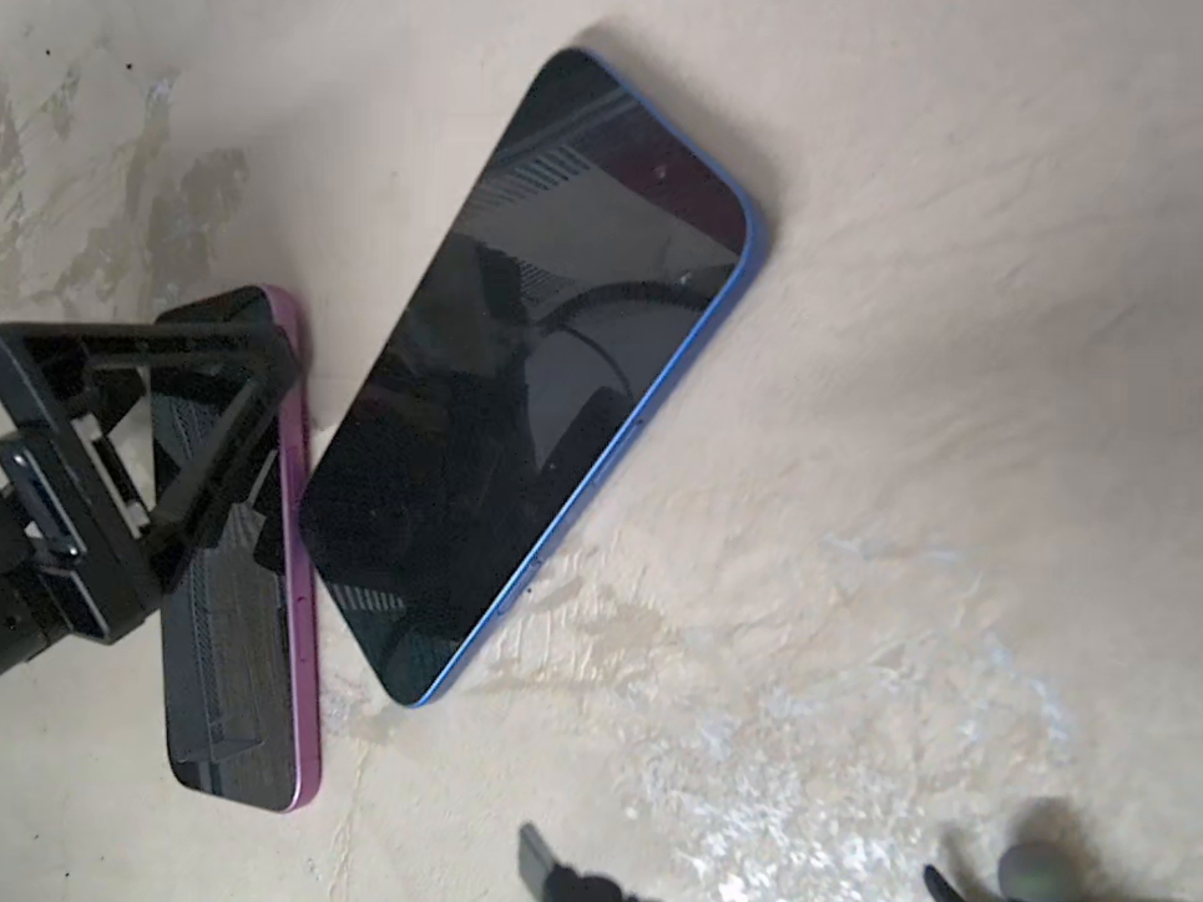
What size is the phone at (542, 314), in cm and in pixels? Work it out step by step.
True span ≈ 14.8 cm
Edges: (335, 602), (676, 131)
Span in the image = √((676 - 335)² + (602 - 131)²) = 581 px
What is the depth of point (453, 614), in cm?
21.4
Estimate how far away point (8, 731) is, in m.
0.37
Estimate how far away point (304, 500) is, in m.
0.25
